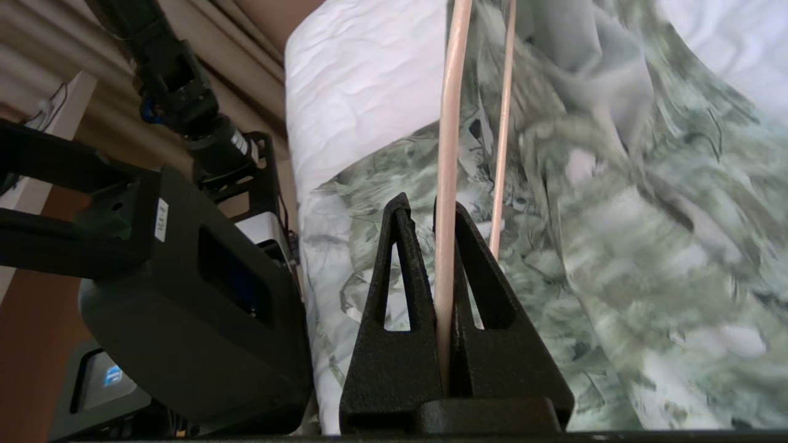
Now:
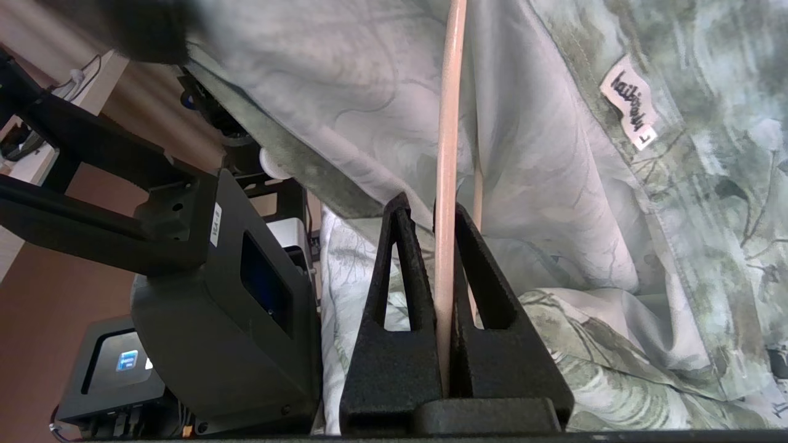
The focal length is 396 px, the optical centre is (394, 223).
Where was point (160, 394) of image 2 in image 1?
[148, 403]
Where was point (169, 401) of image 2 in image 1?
[158, 409]
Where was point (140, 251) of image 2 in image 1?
[76, 253]
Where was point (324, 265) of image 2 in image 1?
[301, 255]
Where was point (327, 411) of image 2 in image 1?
[319, 399]
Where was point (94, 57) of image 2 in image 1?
[60, 86]
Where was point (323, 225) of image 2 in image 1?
[298, 216]
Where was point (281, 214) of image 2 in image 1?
[253, 211]
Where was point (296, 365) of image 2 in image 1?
[278, 355]
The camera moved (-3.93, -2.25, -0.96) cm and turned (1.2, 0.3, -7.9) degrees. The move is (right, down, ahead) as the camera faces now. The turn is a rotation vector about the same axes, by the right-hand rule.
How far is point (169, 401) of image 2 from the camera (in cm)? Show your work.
Match in image 1: (158, 409)
Lens distortion: small
Without the rotation = (158, 409) rotated by (-1.2, -0.3, 7.9) degrees = (129, 385)
Disparity in x = 129 − 169 = -40 px
Pixels from centre = 129 − 394 = -265 px
Depth = (focal length × move right − pixels from centre × move ahead) / disparity = (396 × (-3.93) − (-265) × (-0.96)) / (-40) = (-1556.28 − 254.4) / (-40) = -1810.68 / (-40) = 45.3 cm
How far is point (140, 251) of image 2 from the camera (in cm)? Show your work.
Match in image 1: (76, 253)
Lens distortion: small
Without the rotation = (76, 253) rotated by (-1.2, -0.3, 7.9) degrees = (71, 217)
Disparity in x = 71 − 140 = -69 px
Pixels from centre = 71 − 394 = -323 px
Depth = (focal length × move right − pixels from centre × move ahead) / disparity = (396 × (-3.93) − (-323) × (-0.96)) / (-69) = (-1556.28 − 310.08) / (-69) = -1866.36 / (-69) = 27.0 cm
